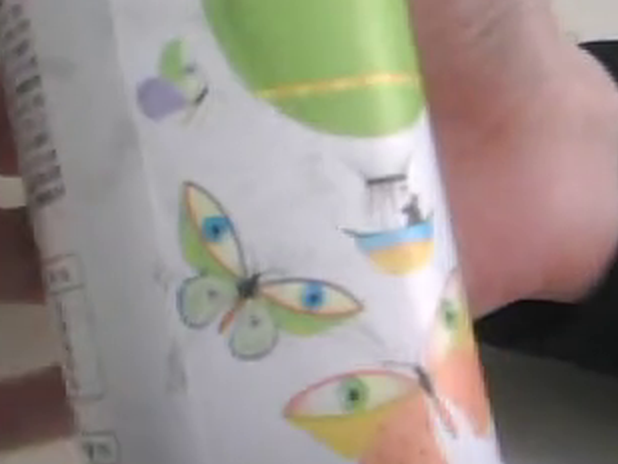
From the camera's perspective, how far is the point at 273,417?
11.4 cm

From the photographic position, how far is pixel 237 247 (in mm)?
114

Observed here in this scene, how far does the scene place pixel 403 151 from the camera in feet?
0.385

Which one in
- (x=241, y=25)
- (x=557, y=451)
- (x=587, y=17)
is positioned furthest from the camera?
(x=587, y=17)

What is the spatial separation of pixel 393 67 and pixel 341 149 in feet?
0.041

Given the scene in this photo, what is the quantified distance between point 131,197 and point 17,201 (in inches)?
5.85

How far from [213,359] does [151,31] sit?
3.9 cm

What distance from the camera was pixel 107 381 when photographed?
0.118m

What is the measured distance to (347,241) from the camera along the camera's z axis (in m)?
0.115

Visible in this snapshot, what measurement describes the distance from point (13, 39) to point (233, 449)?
2.19 inches

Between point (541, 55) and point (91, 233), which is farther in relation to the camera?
point (541, 55)

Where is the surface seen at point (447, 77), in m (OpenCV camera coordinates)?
(0.024, -0.027, 0.172)

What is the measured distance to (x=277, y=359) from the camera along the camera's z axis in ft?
0.374

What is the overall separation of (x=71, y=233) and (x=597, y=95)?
112mm

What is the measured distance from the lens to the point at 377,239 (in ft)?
0.378

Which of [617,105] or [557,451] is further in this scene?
[557,451]

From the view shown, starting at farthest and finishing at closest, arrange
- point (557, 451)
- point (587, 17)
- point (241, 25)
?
point (587, 17), point (557, 451), point (241, 25)

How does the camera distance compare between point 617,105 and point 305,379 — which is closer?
point 305,379

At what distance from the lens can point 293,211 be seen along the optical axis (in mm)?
114

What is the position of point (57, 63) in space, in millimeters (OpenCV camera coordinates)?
(-30, -20, 116)

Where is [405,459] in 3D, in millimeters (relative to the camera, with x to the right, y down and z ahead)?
(11, 27, 116)

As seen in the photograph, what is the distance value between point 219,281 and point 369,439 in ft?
0.083

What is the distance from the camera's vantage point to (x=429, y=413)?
11.6cm
